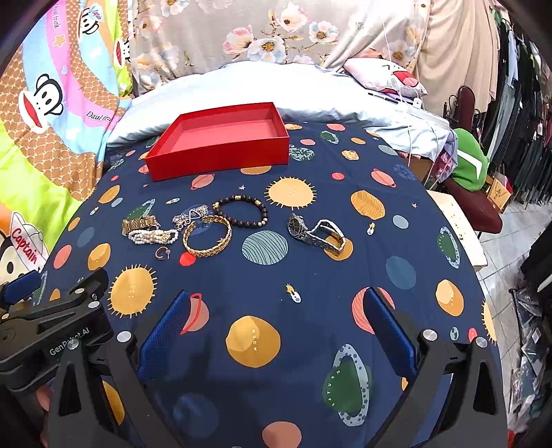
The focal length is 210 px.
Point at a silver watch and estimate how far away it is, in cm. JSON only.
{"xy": [297, 229], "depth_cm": 23.6}
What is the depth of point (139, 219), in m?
0.252
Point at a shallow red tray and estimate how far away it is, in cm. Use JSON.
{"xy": [244, 132], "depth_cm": 43.8}
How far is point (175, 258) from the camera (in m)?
0.223
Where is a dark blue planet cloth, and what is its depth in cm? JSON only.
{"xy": [221, 401], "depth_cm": 12.7}
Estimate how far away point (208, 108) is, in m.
0.492
